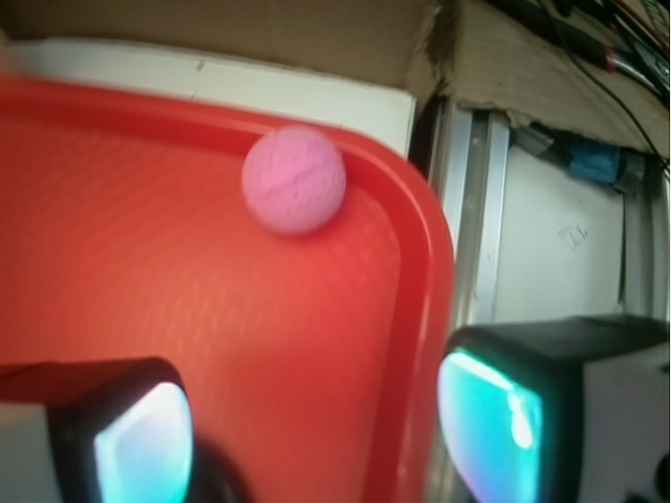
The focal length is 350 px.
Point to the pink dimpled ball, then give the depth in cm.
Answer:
[294,179], 12.1 cm

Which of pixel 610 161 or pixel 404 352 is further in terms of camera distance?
pixel 610 161

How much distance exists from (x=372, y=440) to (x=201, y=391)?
7.3cm

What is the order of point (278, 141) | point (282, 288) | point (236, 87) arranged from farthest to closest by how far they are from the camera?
1. point (236, 87)
2. point (282, 288)
3. point (278, 141)

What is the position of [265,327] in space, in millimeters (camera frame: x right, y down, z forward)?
(-23, 30, 148)

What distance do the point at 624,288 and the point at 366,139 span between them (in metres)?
0.166

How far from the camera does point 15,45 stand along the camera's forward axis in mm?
184

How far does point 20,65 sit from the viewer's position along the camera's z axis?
17.9cm

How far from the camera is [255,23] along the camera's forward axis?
0.165m

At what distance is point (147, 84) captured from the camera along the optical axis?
18.1 centimetres

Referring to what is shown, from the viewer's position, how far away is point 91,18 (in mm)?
172

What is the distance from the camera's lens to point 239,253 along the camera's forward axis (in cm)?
15.5

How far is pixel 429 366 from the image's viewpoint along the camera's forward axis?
0.425 ft

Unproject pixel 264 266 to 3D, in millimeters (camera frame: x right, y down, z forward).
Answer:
(-24, 4, 154)

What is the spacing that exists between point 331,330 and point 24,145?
0.181m

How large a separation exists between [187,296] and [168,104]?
3.39 inches

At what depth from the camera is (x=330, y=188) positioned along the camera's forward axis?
0.126m

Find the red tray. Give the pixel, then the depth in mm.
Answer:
(210,314), 148 mm

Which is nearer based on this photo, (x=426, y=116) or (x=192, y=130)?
(x=192, y=130)
